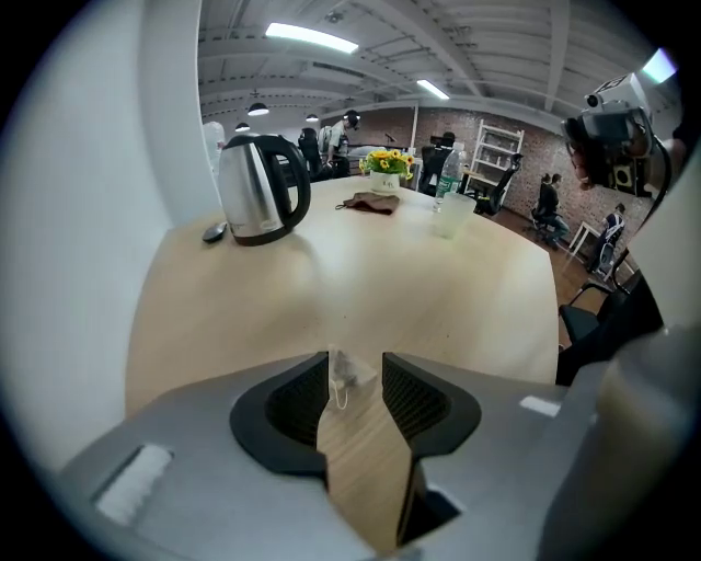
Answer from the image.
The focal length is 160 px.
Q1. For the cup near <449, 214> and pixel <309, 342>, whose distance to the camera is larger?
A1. The cup near <449, 214>.

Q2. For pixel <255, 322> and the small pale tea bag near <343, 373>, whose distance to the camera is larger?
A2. Pixel <255, 322>.

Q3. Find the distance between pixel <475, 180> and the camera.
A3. ~3130 mm.

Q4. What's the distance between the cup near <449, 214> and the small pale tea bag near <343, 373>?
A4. ~380 mm.

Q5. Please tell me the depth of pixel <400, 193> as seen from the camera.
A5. ~638 mm.

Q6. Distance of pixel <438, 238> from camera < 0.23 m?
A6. No.

